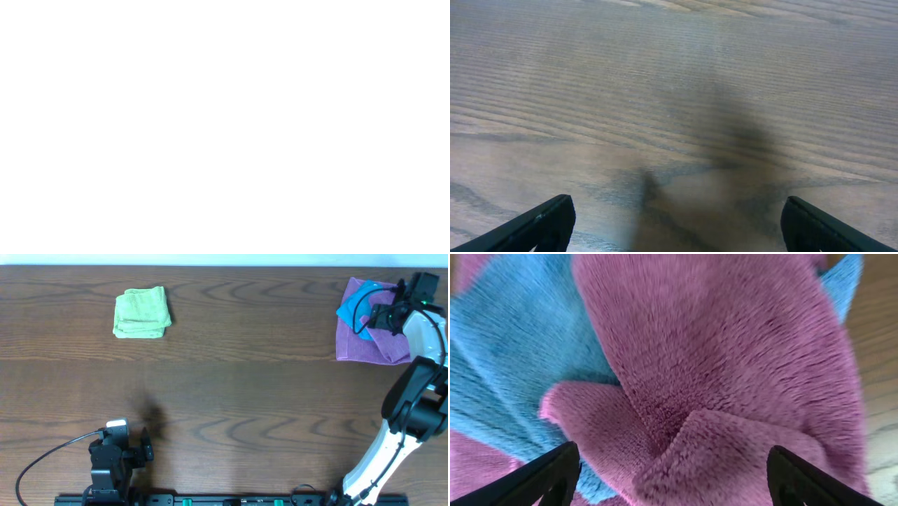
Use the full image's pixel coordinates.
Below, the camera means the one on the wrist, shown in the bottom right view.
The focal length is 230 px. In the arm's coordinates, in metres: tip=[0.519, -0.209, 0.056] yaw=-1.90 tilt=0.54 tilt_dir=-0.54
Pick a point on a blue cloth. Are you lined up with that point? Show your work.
Blue cloth: pixel (513, 359)
Going straight down, the gripper lands at: (664, 446)
Error right in the image ≈ -0.084 m
Error up in the image ≈ 0.046 m
Image right, in the arm's axes = (cos(yaw), sin(yaw)) = (cos(-1.90), sin(-1.90)) = (-0.323, -0.946)
Image up, in the arm's axes = (-sin(yaw), cos(yaw)) = (0.946, -0.323)
Move = error right * image right + error up * image up = -0.084 * (-0.323, -0.946) + 0.046 * (0.946, -0.323) = (0.071, 0.065) m
Target = tip + move = (0.519, -0.209) + (0.071, 0.065) = (0.590, -0.144) m
Length of the move = sqrt(0.071^2 + 0.065^2) = 0.096 m
Lined up (within 0.02 m)? 0.096 >= 0.02, so no
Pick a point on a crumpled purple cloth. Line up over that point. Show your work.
Crumpled purple cloth: pixel (731, 374)
Going straight down, the gripper lands at: (664, 446)
Error right in the image ≈ 0.039 m
Error up in the image ≈ 0.042 m
Image right, in the arm's axes = (cos(yaw), sin(yaw)) = (cos(-1.90), sin(-1.90)) = (-0.323, -0.946)
Image up, in the arm's axes = (-sin(yaw), cos(yaw)) = (0.946, -0.323)
Move = error right * image right + error up * image up = 0.039 * (-0.323, -0.946) + 0.042 * (0.946, -0.323) = (0.027, -0.050) m
Target = tip + move = (0.519, -0.209) + (0.027, -0.050) = (0.546, -0.259) m
Length of the move = sqrt(0.027^2 + (-0.050)^2) = 0.057 m
Lined up already (within 0.02 m)? 0.057 >= 0.02, so no
